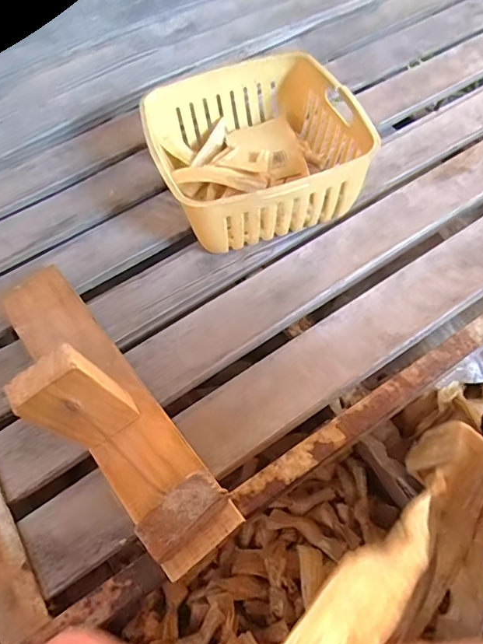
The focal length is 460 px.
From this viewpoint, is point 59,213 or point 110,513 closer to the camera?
point 110,513

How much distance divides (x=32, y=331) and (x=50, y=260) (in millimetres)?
97

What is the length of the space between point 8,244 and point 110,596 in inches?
13.43

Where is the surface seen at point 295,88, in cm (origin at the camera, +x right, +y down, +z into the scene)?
(5.7, -24.6, 48.2)

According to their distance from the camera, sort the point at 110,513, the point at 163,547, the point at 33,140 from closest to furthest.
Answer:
the point at 163,547 < the point at 110,513 < the point at 33,140

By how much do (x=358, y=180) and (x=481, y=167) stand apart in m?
0.16

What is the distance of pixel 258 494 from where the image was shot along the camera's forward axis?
1.094 feet

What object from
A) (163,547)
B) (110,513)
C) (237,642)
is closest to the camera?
(163,547)

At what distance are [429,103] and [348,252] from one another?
0.858 feet

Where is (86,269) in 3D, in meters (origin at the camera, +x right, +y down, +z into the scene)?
(-0.147, -0.050, 0.438)

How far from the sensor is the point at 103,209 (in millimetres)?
484

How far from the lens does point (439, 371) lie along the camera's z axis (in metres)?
0.37

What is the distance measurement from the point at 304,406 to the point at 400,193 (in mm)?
242

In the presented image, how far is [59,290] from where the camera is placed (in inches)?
15.86

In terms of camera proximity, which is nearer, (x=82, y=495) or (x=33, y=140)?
(x=82, y=495)

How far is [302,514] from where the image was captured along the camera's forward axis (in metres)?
0.45

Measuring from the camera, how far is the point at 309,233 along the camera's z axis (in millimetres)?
447

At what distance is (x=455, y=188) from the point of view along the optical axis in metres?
0.45

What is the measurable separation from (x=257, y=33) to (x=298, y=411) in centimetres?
52.5

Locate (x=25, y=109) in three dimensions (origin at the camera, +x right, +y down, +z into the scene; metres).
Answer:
(-0.264, -0.259, 0.560)

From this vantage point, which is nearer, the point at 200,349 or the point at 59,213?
the point at 200,349

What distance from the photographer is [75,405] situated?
282 millimetres

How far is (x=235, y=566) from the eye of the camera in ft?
1.40
